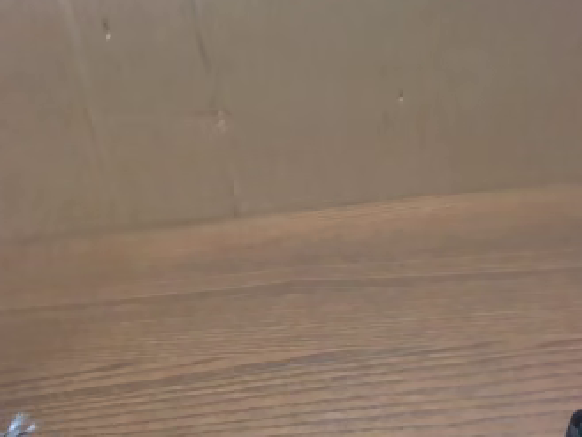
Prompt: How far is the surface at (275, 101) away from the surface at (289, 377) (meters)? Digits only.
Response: 0.314

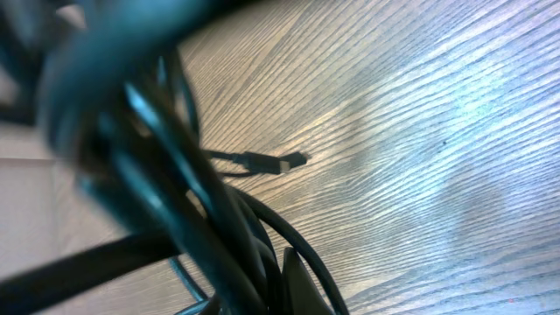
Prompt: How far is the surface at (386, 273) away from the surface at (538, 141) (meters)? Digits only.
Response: 0.153

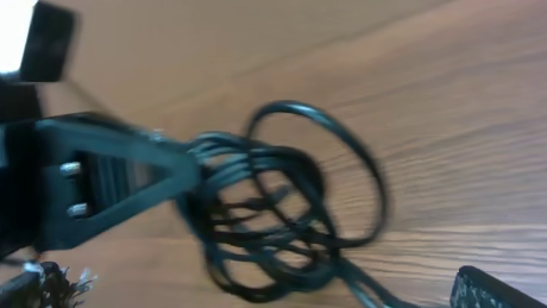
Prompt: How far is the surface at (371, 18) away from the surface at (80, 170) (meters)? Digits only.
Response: 0.569

